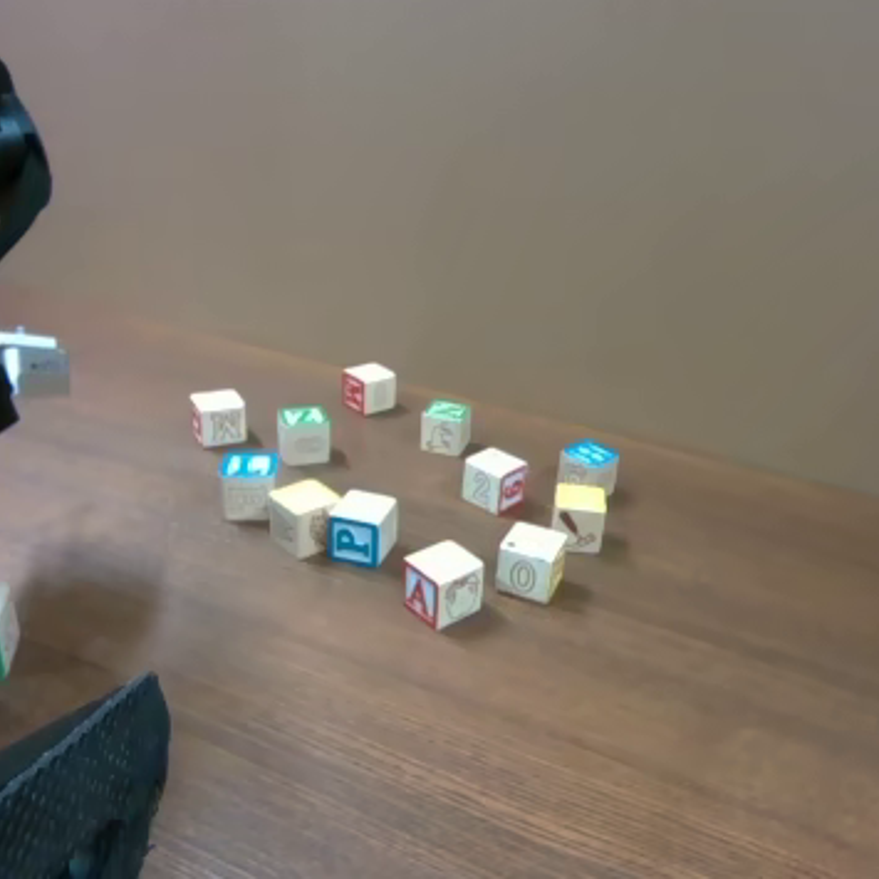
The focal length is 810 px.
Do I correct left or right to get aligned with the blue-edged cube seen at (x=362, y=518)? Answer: left
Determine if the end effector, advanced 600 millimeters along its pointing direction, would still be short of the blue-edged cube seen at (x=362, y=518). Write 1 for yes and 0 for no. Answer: 0
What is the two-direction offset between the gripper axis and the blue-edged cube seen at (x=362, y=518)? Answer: left: 107 millimeters, down: 152 millimeters
